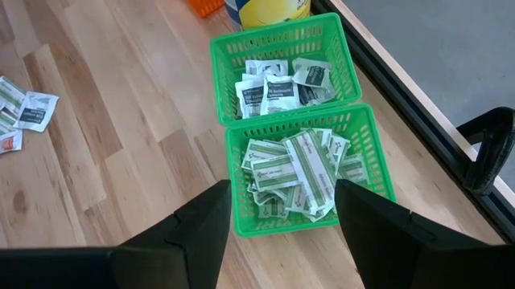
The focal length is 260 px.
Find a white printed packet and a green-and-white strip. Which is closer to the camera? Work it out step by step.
White printed packet: pixel (40, 103), depth ≈ 37.4 cm
Green-and-white strip: pixel (261, 149), depth ≈ 28.4 cm
Compare the depths: 28.4 < 37.4
Answer: green-and-white strip
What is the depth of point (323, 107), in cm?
27.1
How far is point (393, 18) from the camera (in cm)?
130.8
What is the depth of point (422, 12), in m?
1.298
